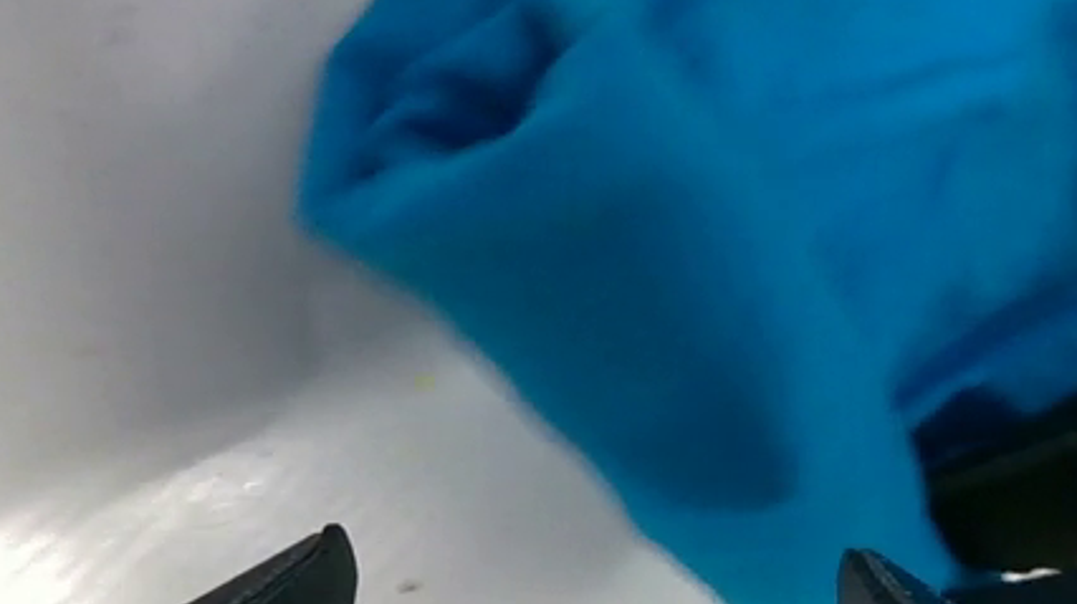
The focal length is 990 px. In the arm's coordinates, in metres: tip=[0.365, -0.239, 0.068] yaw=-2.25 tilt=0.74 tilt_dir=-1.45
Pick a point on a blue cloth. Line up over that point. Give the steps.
Blue cloth: at (774, 145)
Spot straight below the gripper: (450, 448)
Error right in the image: about 0.068 m
Error up in the image: about 0.055 m
Image right, in the arm's axes = (cos(yaw), sin(yaw)) = (cos(-2.25), sin(-2.25)) = (-0.628, -0.778)
Image up, in the arm's axes = (-sin(yaw), cos(yaw)) = (0.778, -0.628)
Move = error right * image right + error up * image up = 0.068 * (-0.628, -0.778) + 0.055 * (0.778, -0.628) = (0.000, -0.087) m
Goal = tip + move = (0.365, -0.239) + (0.000, -0.087) = (0.365, -0.326) m
Length of the move = sqrt(0.000^2 + (-0.087)^2) = 0.087 m
Lined up to begin with (within 0.02 m)? 0.087 >= 0.02, so no
